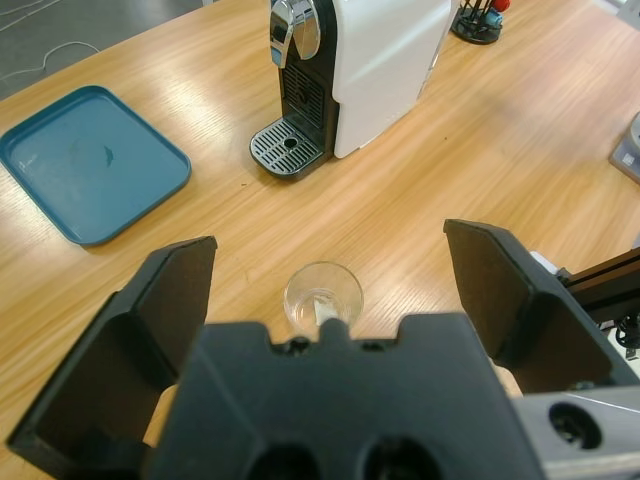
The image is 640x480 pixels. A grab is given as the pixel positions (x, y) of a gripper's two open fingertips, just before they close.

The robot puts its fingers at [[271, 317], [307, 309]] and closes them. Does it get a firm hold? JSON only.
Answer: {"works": true}

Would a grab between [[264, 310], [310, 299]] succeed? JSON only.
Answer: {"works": true}

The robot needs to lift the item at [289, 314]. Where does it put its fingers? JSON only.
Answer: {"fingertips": [[275, 293], [300, 296]]}

